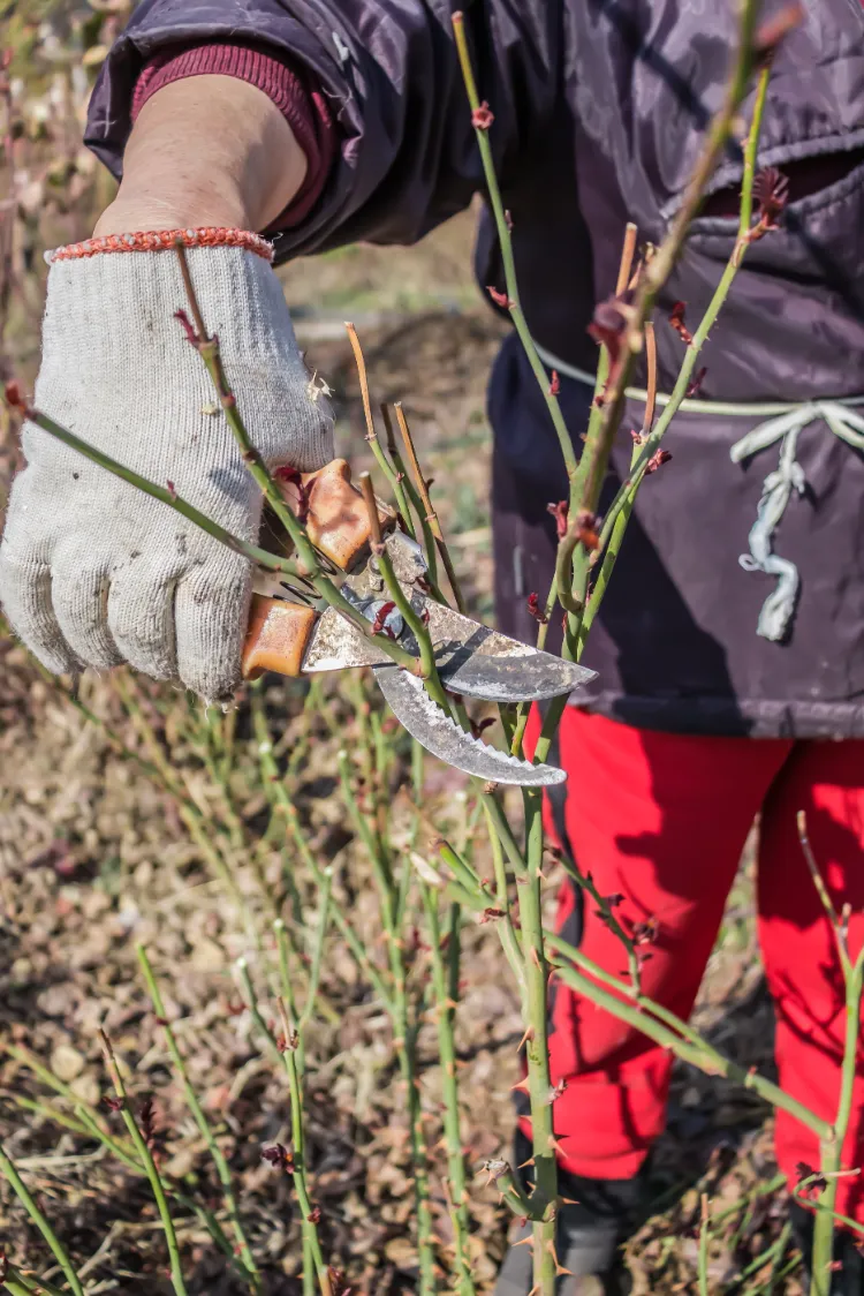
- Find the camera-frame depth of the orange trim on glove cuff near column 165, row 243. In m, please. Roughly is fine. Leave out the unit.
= 0.63
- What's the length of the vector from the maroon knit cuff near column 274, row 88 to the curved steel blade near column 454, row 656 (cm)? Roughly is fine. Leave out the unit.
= 23
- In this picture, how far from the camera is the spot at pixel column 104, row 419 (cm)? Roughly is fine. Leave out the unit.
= 64
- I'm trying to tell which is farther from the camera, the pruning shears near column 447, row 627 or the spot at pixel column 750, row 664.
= spot at pixel column 750, row 664
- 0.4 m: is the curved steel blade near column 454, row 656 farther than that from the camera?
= yes
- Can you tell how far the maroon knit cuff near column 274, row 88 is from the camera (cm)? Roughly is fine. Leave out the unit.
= 68
